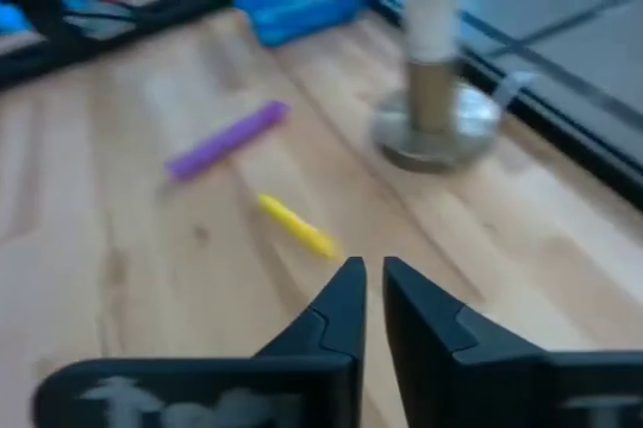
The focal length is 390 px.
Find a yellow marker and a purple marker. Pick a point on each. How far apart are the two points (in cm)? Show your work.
Yellow marker: at (301, 230), depth ~ 28.0 cm
Purple marker: at (185, 167), depth ~ 33.4 cm
Offset across the image ~ 11.8 cm
Depth offset = 33.4 - 28.0 = 5.4 cm
Straight-line distance = sqrt(offset across the image**2 + depth offset**2) = sqrt(11.8**2 + 5.4**2) = 13.0 cm
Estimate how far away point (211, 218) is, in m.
0.313
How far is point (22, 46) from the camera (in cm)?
51.9
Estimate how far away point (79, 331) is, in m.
0.267
